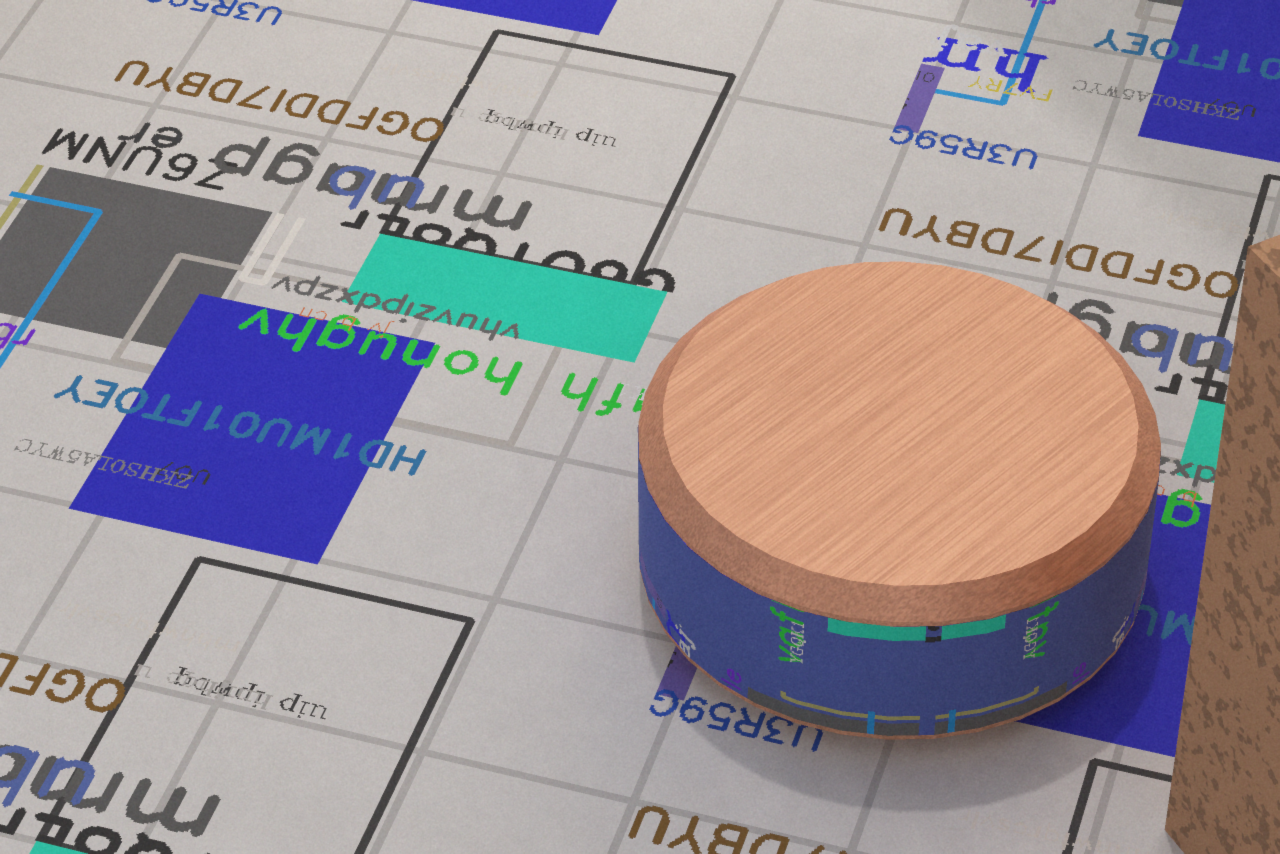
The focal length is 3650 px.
**Question:** in the picture how much farther away the surface at column 938, row 457 is than the surface at column 1248, row 295
[A] 0.05 meters [B] 0.03 meters [C] 0.09 meters [D] 0.01 meters
**Answer:** C

**Question:** What's the distance from my viewpoint to the can at pixel column 896, row 499?
[A] 0.58 meters [B] 0.94 meters
**Answer:** A

**Question:** Is the surface at column 892, row 642 or the surface at column 943, row 187 the nearer one?
[A] the surface at column 892, row 642 [B] the surface at column 943, row 187
**Answer:** A

**Question:** How far off is the surface at column 1189, row 597 from whoever took this picture?
[A] 0.61 meters [B] 1.22 meters
**Answer:** A

**Question:** Compare the surface at column 844, row 249 with the surface at column 1228, row 795: which one is closer to the camera?
[A] the surface at column 1228, row 795 [B] the surface at column 844, row 249
**Answer:** A

**Question:** If I drew a straight line from the surface at column 1189, row 597 to the surface at column 938, row 457, how long would it be?
[A] 0.06 meters [B] 0.09 meters
**Answer:** A

